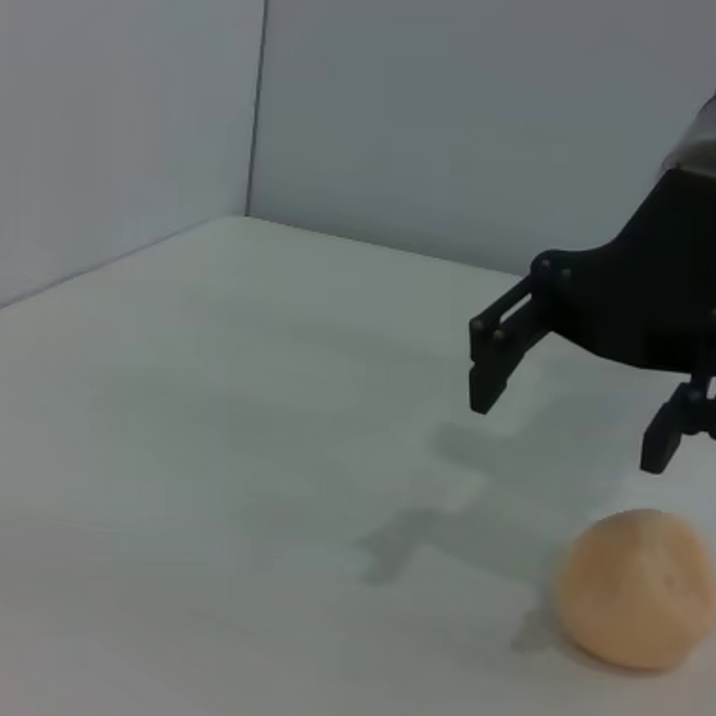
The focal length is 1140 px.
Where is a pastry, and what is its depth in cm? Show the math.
Position in the image: (641, 590)
Opposite edges: (636, 509), (636, 669)
Apparent size = 669 - 509 = 160 px
Actual size ≈ 6.2 cm
Depth = focal length × actual size / apparent size = 1140 × 6.2 / 160 = 44.2 cm
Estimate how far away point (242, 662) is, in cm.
41.3
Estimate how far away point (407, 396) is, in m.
0.666
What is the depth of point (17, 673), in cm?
38.9
